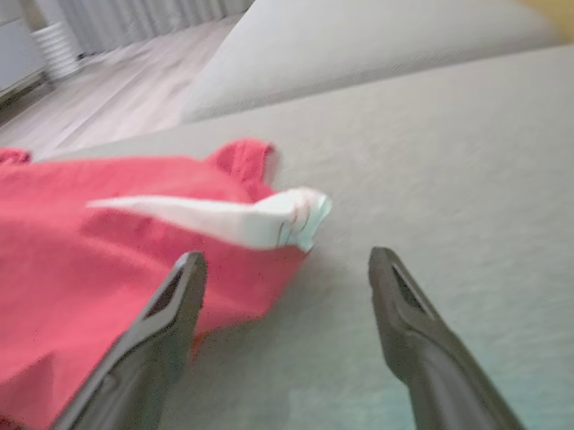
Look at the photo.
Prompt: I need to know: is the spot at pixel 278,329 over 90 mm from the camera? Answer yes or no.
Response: yes

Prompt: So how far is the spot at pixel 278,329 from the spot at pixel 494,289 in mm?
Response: 89 mm

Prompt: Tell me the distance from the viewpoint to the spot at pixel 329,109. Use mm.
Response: 341 mm

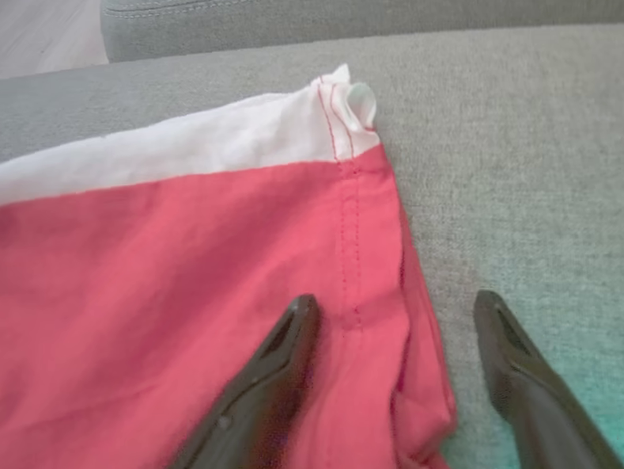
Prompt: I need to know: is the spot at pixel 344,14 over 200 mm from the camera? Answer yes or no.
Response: yes

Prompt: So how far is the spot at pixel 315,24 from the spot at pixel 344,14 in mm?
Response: 24 mm

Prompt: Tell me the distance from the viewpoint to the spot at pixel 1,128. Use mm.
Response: 239 mm

